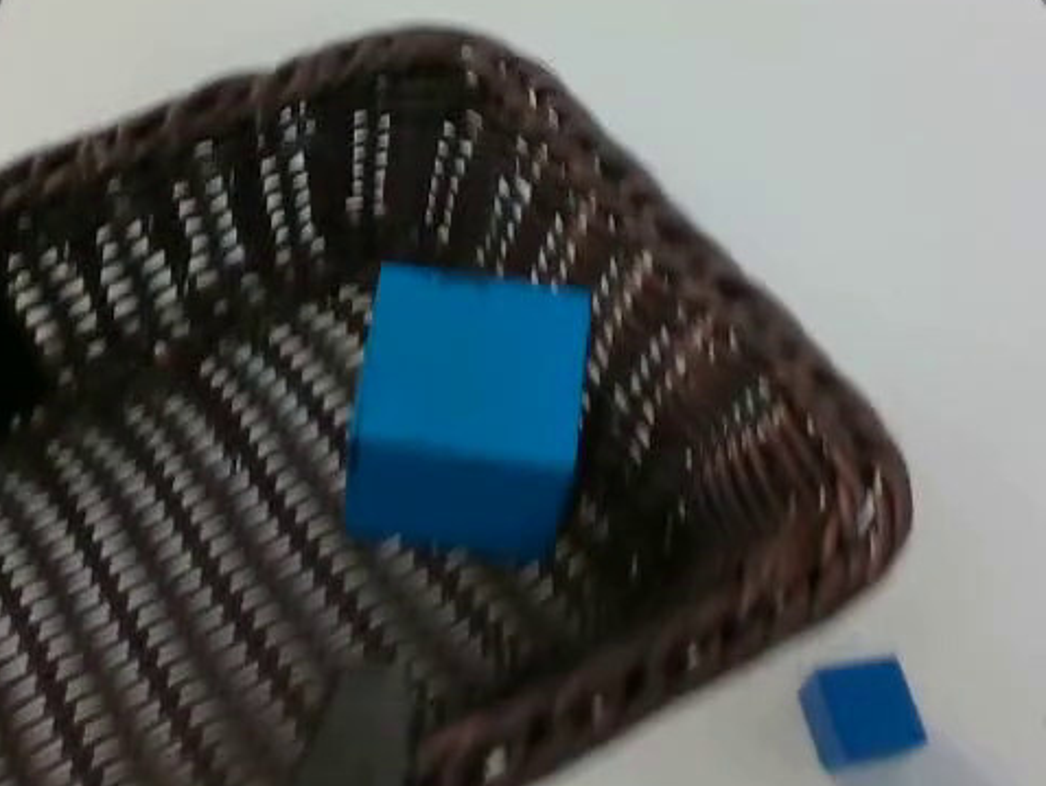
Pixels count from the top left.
Input: What would you say the width of the small blue block is? Say it as you would aloud.
Output: Three centimetres.
Input: How far is the small blue block from me, looking through this camera? Say it as you would aloud.
Output: Forty-three centimetres.
Input: What's the depth of the basket in this frame? Say it as you would aloud.
Output: Forty-four centimetres.
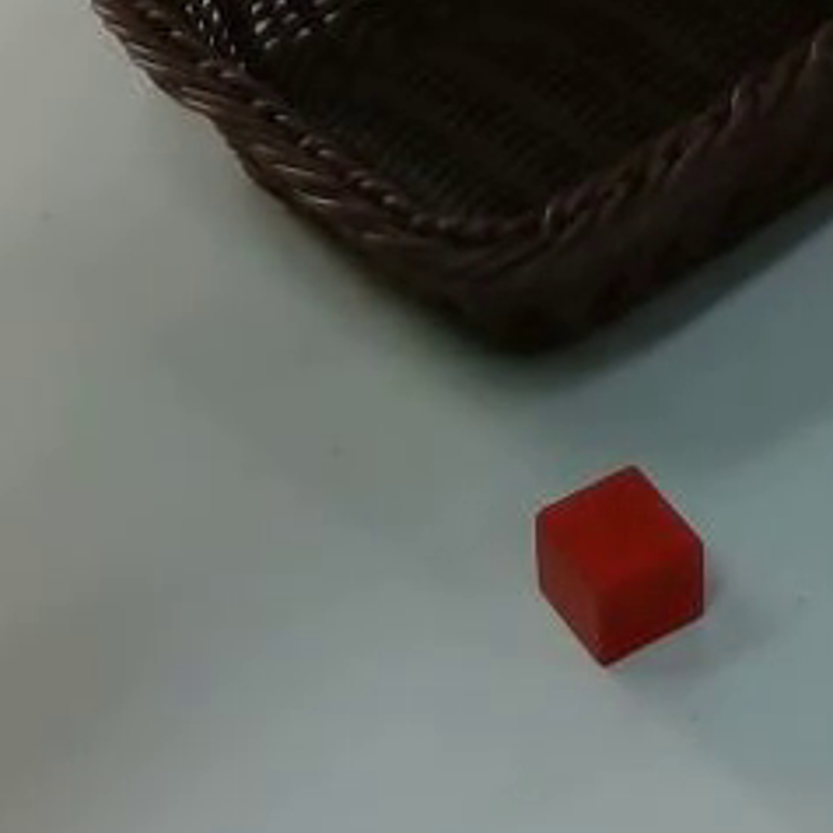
Input: What would you say the width of the red block is? Say it as you would aloud.
Output: Four centimetres.
Input: How far is the red block from me, looking through this camera? Say it as you would aloud.
Output: Forty-eight centimetres.
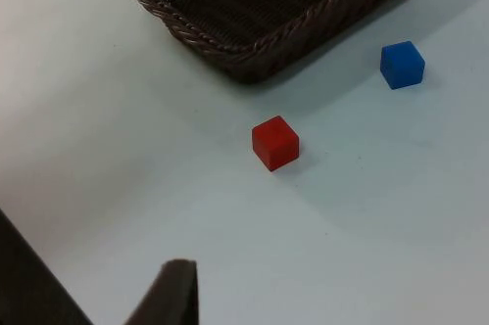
Input: How far is the red block from me, looking through this camera? Say it as you would aloud.
Output: Forty-eight centimetres.
